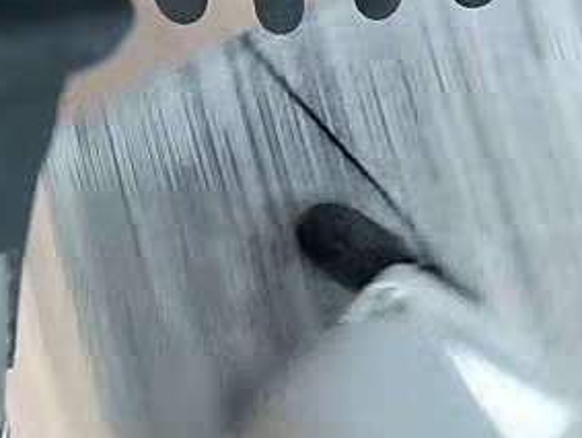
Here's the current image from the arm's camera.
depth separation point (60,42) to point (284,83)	58 centimetres
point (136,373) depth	64 centimetres
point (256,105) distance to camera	63 centimetres
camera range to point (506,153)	63 centimetres
